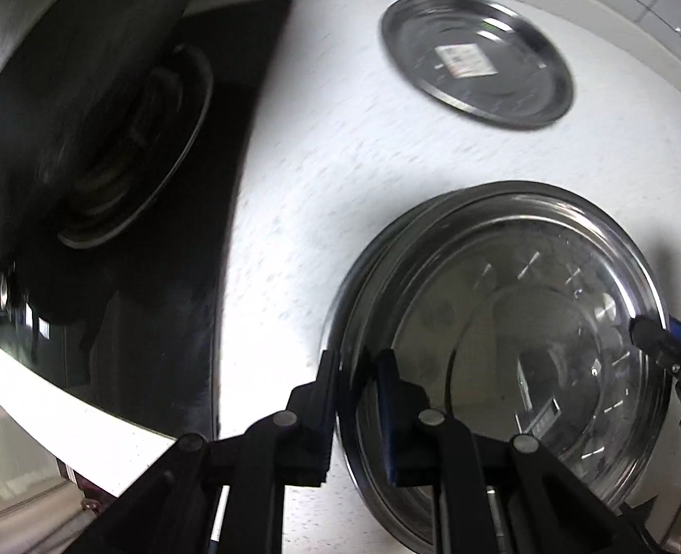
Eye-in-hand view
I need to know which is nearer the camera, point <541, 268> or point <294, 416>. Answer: point <294, 416>
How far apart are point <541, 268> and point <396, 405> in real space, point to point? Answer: 0.108 m
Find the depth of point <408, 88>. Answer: 0.217 m
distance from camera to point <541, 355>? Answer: 0.129 m
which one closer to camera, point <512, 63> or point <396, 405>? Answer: point <396, 405>
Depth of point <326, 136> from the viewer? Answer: 0.210 m
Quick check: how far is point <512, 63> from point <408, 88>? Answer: 0.121 m
